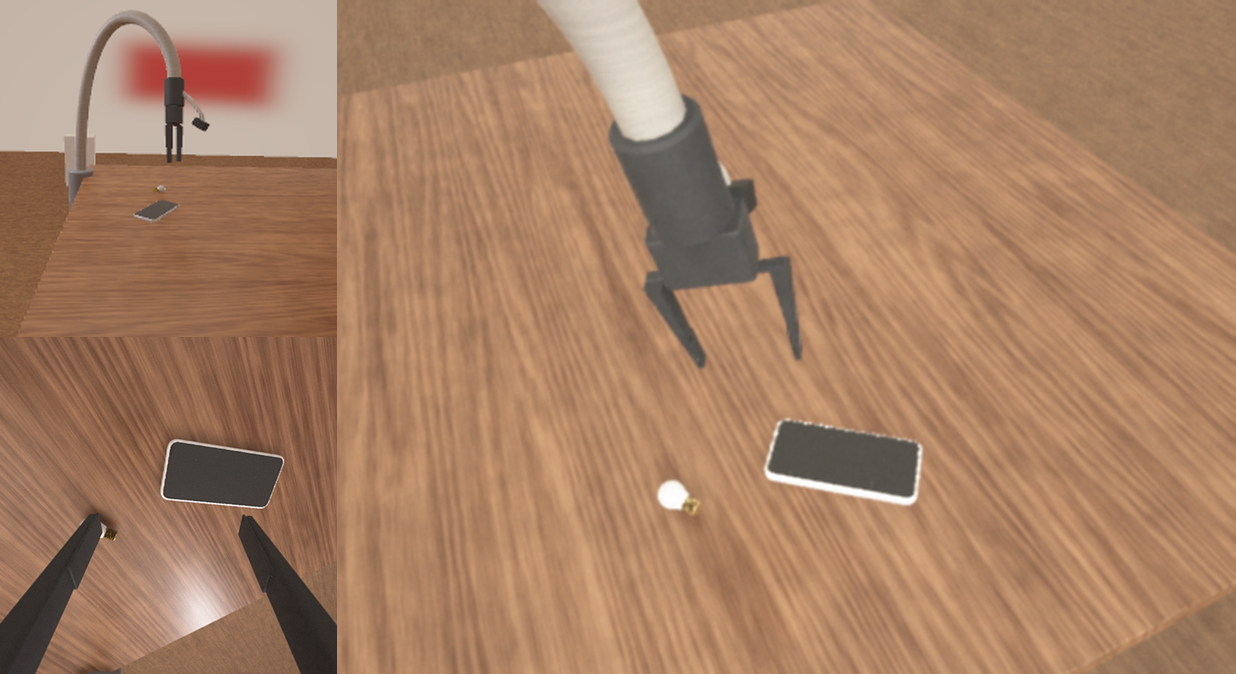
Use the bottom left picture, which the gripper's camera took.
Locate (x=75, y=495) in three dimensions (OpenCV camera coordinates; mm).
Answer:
(-103, -10, 232)

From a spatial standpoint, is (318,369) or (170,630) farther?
(170,630)

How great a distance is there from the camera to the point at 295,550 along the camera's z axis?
12.71 inches

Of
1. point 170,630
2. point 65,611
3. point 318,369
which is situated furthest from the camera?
point 170,630

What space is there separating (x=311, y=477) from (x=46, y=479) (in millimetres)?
320

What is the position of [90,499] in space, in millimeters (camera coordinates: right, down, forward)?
(-89, -6, 236)

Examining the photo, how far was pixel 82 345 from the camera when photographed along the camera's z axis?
7.05 inches

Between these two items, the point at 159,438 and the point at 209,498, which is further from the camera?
the point at 209,498

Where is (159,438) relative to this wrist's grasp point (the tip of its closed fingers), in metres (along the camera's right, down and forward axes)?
(-0.010, -0.081, 0.103)

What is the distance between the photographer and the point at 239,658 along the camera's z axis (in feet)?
6.723

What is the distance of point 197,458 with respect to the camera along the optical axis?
22.8cm

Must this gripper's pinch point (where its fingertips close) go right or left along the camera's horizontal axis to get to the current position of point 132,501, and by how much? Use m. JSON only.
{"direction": "left", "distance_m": 0.043}

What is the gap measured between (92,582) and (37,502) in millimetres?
129

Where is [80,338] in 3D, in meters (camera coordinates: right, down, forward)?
(-0.074, -0.141, 0.177)

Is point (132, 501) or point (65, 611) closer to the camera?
point (132, 501)

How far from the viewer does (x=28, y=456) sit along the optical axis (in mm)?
208

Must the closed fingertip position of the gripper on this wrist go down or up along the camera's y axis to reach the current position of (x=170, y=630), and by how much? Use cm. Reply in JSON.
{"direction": "down", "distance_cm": 20.2}

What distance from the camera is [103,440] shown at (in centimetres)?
21.3

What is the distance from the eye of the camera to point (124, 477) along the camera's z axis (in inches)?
9.15

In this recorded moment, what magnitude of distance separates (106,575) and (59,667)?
8.19 inches

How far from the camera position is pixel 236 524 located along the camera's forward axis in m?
0.284

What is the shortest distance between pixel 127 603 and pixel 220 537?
170mm

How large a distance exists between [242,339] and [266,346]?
0.087 ft

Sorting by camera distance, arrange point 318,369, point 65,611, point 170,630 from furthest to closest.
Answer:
1. point 170,630
2. point 65,611
3. point 318,369

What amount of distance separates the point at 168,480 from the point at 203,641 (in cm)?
205.0

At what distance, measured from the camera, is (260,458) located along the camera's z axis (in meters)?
0.241

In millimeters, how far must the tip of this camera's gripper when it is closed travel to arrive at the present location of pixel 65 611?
272
